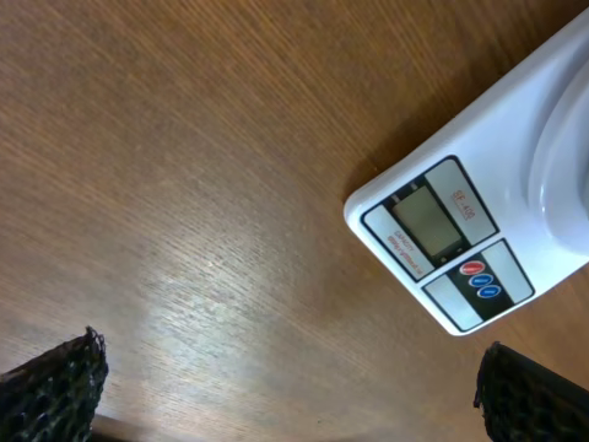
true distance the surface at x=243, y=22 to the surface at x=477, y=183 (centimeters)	14
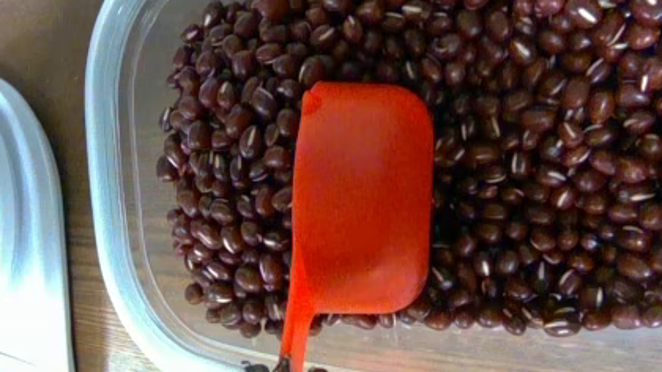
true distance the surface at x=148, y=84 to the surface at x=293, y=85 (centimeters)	5
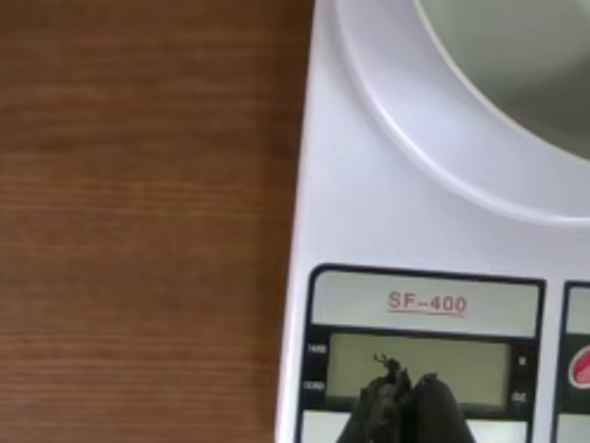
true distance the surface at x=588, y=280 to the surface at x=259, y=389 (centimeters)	10
